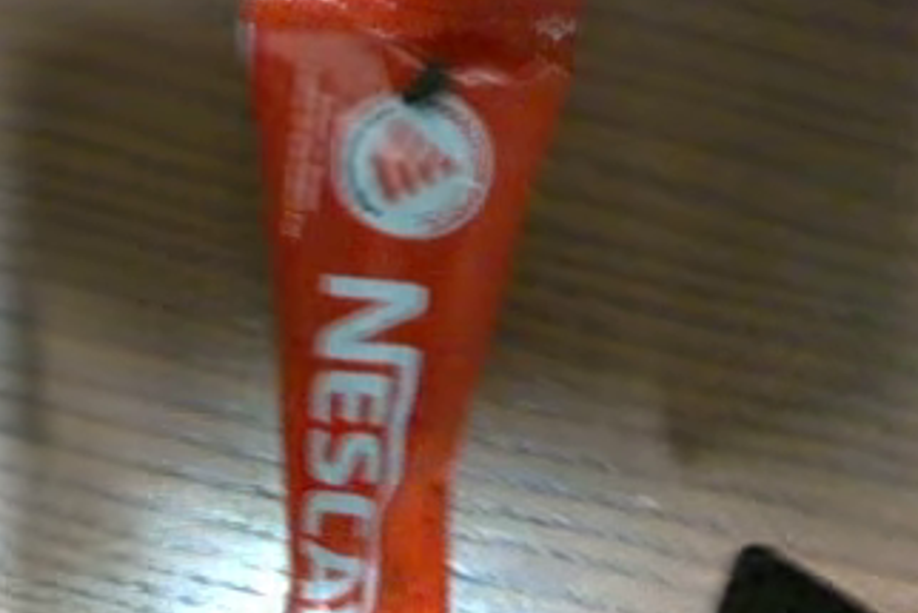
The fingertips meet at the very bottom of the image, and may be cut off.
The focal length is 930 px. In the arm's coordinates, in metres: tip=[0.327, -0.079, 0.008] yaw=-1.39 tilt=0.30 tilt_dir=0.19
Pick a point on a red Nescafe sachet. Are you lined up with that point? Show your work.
Red Nescafe sachet: pixel (389, 326)
Spot straight below the gripper: (328, 583)
Offset right in the picture ≈ 0.006 m
Offset up in the picture ≈ 0.027 m
Picture right, in the arm's axes = (cos(yaw), sin(yaw)) = (cos(-1.39), sin(-1.39)) = (0.180, -0.984)
Picture up, in the arm's axes = (-sin(yaw), cos(yaw)) = (0.984, 0.180)
Move = offset right × picture right + offset up × picture up = 0.006 × (0.180, -0.984) + 0.027 × (0.984, 0.180) = (0.028, -0.001) m
New position = tip + move = (0.327, -0.079) + (0.028, -0.001) = (0.355, -0.080) m
Length of the move = √(0.028² + (-0.001)²) = 0.028 m
Lined up (within 0.02 m)? 0.028 ≥ 0.02, so no
